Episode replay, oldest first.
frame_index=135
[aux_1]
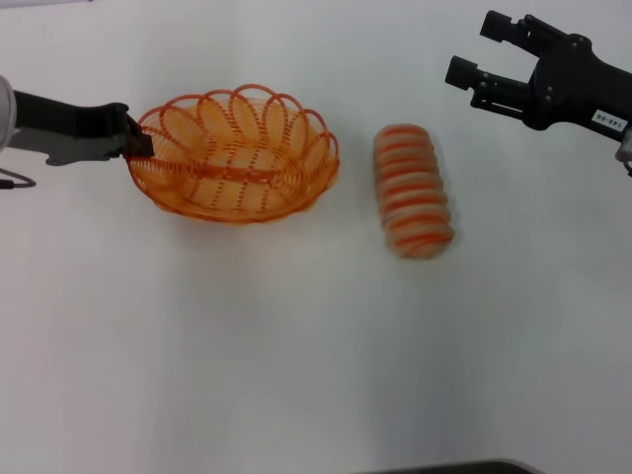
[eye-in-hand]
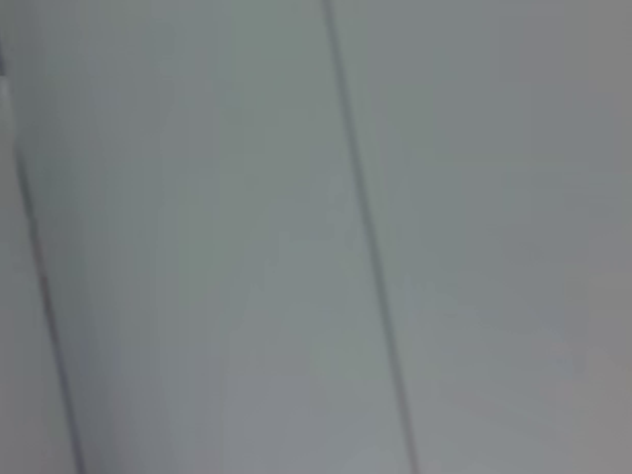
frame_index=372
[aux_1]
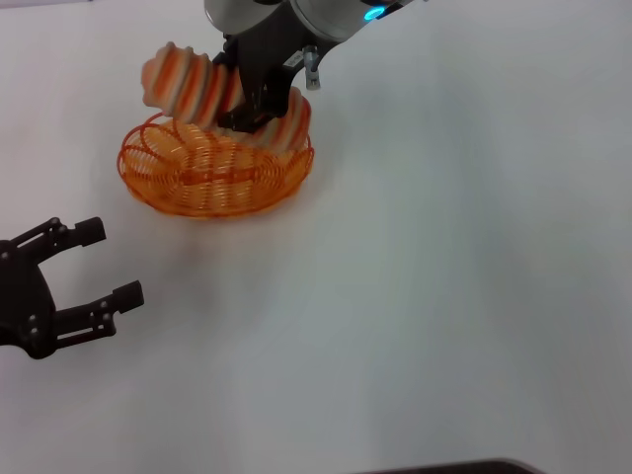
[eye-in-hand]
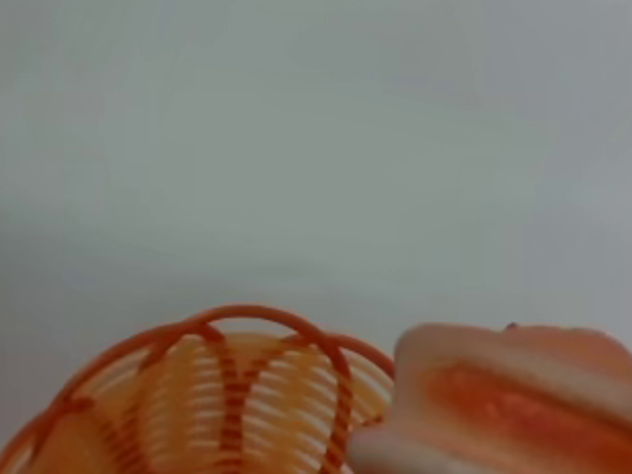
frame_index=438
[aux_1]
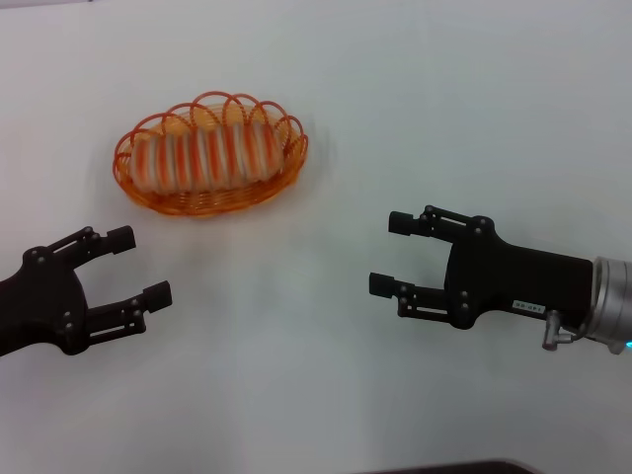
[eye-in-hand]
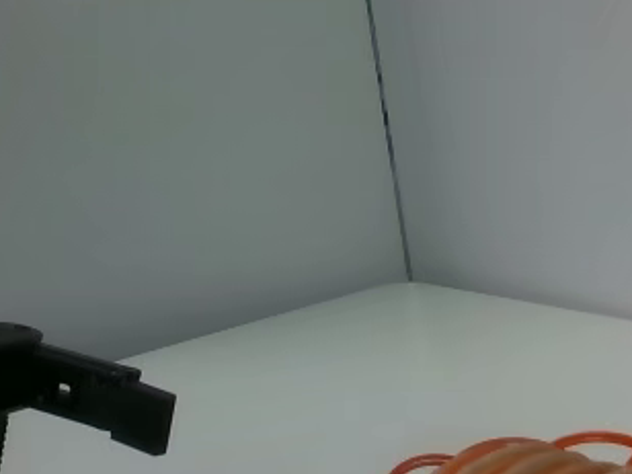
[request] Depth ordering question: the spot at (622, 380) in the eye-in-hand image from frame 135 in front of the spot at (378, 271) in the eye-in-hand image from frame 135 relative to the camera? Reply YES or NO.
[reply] YES
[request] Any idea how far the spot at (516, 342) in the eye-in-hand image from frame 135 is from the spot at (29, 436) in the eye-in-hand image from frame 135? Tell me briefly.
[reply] Close to 48.9 cm.
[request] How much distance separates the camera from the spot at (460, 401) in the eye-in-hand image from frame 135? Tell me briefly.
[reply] 60.9 cm, roughly.
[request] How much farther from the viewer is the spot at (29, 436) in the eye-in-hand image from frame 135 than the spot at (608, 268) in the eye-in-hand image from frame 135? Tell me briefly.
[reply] 41.5 cm.
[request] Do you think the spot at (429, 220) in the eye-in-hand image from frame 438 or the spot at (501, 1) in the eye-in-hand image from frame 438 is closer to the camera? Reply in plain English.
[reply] The spot at (501, 1) in the eye-in-hand image from frame 438, by the look of it.
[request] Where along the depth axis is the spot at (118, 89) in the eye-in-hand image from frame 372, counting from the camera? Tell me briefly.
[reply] Roughly 36.6 cm.
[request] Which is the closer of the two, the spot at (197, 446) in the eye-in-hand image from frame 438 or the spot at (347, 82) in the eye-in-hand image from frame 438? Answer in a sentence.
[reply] Pretty sure it's the spot at (197, 446) in the eye-in-hand image from frame 438.
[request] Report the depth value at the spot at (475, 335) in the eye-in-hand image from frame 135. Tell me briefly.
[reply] Approximately 59.2 cm.
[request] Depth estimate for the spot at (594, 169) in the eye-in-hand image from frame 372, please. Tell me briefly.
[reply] Around 42.3 cm.
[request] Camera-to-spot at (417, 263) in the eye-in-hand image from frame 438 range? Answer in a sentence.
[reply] It's about 97.5 cm away.
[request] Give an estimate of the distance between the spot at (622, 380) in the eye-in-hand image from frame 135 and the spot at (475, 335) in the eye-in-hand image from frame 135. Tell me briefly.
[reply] roughly 8.1 cm
